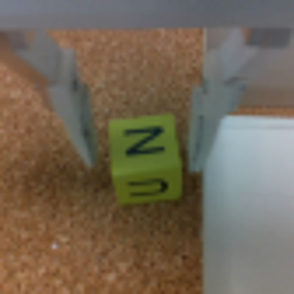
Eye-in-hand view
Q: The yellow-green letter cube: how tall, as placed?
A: roughly 1.4 inches
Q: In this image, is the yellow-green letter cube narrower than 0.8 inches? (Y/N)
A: N
